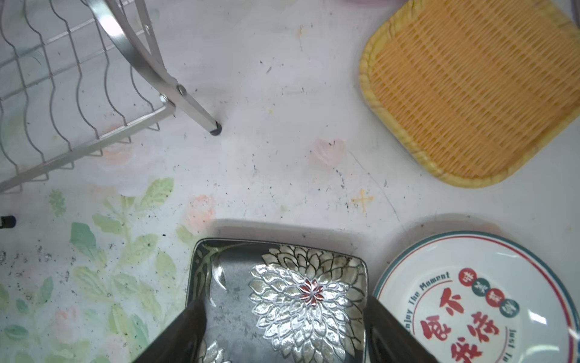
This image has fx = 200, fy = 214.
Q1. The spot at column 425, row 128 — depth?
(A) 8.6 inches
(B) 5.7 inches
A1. A

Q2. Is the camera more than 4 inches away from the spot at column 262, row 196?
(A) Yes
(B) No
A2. A

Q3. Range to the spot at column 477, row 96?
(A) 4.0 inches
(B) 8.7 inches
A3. B

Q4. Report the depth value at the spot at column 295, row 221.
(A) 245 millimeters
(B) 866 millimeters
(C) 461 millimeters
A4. A

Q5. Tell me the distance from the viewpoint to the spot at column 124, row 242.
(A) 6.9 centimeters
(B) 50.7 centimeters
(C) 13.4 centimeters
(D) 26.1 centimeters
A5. D

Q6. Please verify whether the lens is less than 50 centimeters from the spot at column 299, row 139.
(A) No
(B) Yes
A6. B

